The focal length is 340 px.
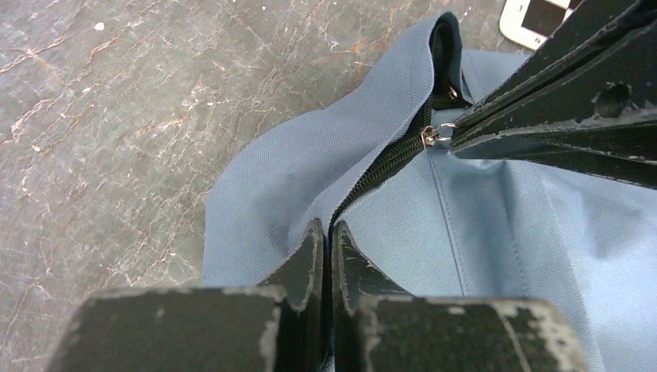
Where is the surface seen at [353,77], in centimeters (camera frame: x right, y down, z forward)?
(1.7, -9.6, 29.1)

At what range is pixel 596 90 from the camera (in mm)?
79

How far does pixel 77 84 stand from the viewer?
269 millimetres

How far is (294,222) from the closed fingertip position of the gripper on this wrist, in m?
0.04

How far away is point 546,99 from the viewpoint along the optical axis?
9.6 cm

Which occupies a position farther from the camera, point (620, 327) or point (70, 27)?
point (70, 27)

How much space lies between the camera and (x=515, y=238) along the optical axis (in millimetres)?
198

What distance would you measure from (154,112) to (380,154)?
0.694 feet

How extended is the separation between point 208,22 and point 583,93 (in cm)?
28.8

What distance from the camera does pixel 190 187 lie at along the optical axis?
0.885 feet

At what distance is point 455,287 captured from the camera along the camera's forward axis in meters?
0.21

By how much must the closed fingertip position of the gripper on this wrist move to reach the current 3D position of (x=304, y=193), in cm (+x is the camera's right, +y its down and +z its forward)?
(-1.4, -1.5, 3.5)

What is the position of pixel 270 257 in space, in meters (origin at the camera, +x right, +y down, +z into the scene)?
(-0.034, 0.038, 0.180)

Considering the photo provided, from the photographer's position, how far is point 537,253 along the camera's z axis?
192 mm

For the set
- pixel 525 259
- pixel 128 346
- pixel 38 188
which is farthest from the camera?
pixel 38 188

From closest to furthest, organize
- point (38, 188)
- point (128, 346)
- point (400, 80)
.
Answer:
point (128, 346) < point (400, 80) < point (38, 188)

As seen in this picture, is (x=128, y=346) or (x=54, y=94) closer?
(x=128, y=346)

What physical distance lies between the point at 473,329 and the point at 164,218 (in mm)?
277

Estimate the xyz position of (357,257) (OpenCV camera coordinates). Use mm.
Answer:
(7, 21, 100)

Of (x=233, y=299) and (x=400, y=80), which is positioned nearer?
(x=233, y=299)

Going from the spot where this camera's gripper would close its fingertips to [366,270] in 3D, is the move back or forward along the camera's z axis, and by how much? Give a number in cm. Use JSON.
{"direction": "back", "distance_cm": 5.9}

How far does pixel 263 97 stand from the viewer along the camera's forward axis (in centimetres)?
28.2

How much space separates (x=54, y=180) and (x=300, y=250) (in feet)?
0.85

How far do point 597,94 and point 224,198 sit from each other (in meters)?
0.17

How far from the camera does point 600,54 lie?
0.08 meters

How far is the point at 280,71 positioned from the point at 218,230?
15.9 centimetres

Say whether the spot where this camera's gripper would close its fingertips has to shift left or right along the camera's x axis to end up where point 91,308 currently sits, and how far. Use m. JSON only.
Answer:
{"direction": "left", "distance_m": 0.022}
